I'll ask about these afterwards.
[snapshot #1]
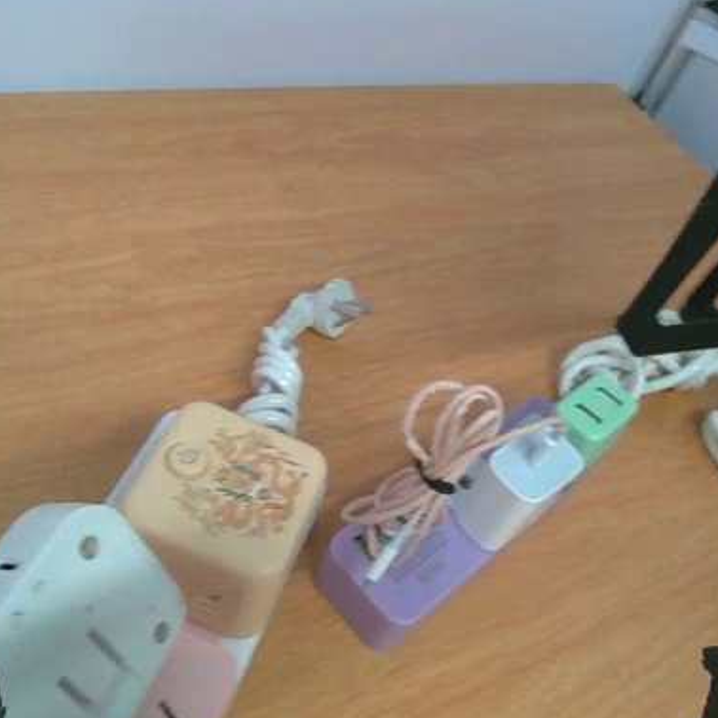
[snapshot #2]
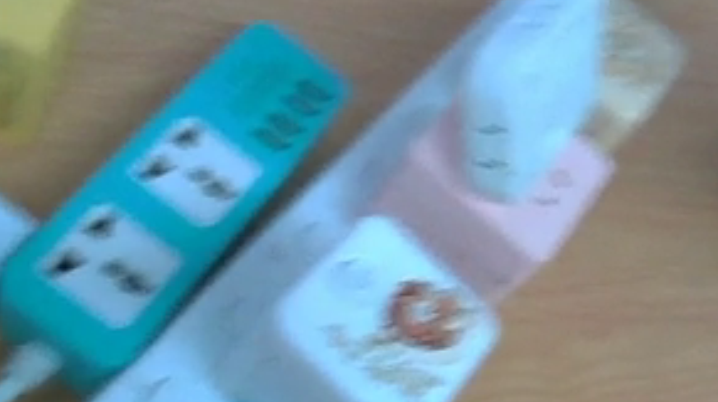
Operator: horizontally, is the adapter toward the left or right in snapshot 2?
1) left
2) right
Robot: 1)
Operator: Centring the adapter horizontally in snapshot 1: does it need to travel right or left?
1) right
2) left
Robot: 1)
